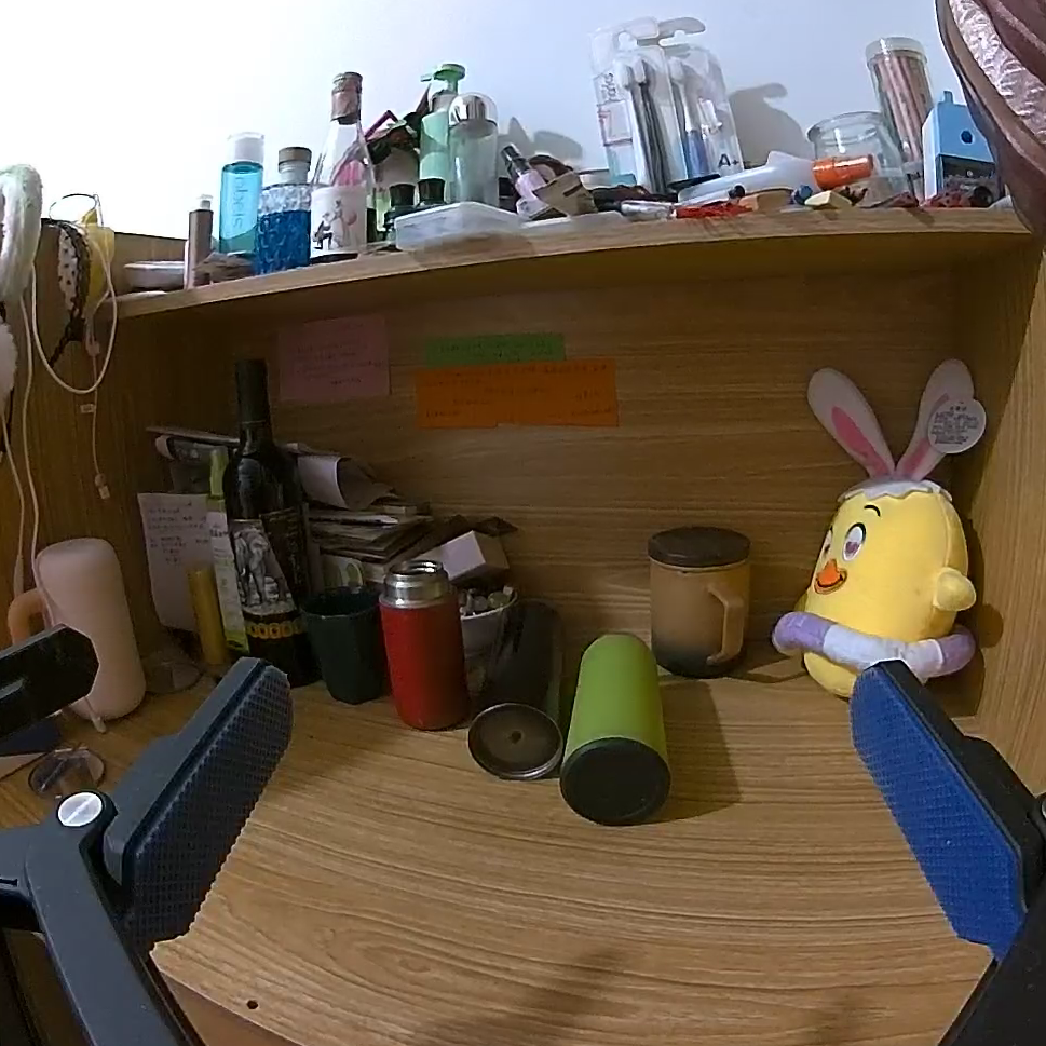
Which border of the frame, right or left, lies nearest the beige mug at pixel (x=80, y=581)?
[a] right [b] left
b

A robot computes the horizontal offset from the wine bottle at pixel (x=266, y=507) to the beige mug in image pixels, with x increasing rightward. Is that offset positive or negative?
[a] positive [b] negative
b

If the wine bottle at pixel (x=266, y=507) started tipping sideways toward the tall green cup, which side of the wine bottle at pixel (x=266, y=507), left or right as the camera sees it, would need a brace?
[a] right [b] left
a

If a second camera were placed far out along the first camera's view direction, facing back at it, which object would it see as more distant, the wine bottle at pixel (x=266, y=507) or the tall green cup?
[a] the tall green cup [b] the wine bottle
a

Cutting a taut straight cable from the camera to each object, which object, the wine bottle at pixel (x=266, y=507) or the tall green cup, gets the longer cable?
[a] the tall green cup [b] the wine bottle
b

